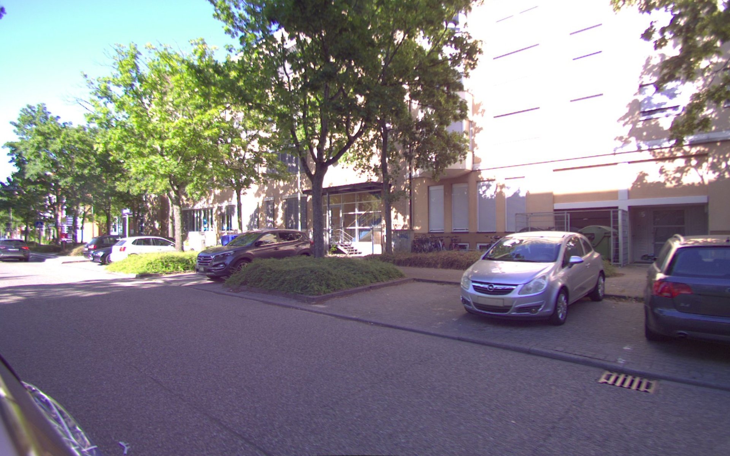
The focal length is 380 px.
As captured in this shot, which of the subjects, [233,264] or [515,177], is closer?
[233,264]

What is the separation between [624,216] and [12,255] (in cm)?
3262

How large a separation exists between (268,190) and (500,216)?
18.6m

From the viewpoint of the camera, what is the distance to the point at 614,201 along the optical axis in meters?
14.8

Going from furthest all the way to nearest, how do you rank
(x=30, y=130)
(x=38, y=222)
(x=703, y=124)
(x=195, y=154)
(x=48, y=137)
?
(x=38, y=222) > (x=30, y=130) > (x=48, y=137) > (x=195, y=154) > (x=703, y=124)

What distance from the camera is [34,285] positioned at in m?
12.6

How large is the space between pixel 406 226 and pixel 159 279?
40.6 feet

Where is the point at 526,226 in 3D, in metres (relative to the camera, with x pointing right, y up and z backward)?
(7.40, 0.00, -16.74)

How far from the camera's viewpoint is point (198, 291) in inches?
432

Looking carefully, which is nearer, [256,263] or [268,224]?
[256,263]

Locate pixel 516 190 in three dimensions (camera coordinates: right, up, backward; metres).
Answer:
(7.18, 1.63, -17.34)

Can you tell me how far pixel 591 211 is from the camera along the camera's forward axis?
15.5 meters

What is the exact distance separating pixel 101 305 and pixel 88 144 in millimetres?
30867

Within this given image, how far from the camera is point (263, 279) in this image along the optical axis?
10.0 meters

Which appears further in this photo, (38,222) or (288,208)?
(38,222)

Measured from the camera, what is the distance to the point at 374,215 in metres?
26.5

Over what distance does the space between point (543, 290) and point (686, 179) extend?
1182cm

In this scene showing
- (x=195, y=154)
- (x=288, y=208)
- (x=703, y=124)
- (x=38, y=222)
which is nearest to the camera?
(x=703, y=124)

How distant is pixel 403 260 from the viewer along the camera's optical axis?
1521 centimetres

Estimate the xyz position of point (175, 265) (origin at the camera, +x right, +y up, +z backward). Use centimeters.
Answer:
(-756, -153, -1559)

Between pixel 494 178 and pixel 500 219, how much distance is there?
1.89 m

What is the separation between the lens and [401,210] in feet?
70.3

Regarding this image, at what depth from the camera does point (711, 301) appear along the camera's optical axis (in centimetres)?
425
